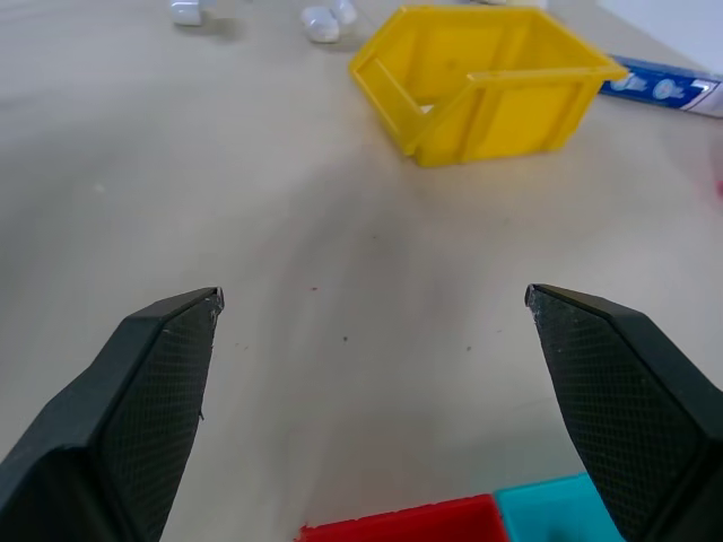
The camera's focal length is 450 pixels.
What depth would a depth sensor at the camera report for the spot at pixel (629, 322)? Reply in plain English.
That's 2.9 inches.
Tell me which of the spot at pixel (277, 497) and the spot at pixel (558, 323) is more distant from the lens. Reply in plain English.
The spot at pixel (277, 497) is deeper.
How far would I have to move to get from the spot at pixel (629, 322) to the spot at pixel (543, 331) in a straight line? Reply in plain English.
approx 1.0 inches
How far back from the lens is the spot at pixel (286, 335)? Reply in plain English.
9.0 inches, roughly.
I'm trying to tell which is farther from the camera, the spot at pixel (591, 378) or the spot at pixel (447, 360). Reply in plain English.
The spot at pixel (447, 360) is the more distant one.
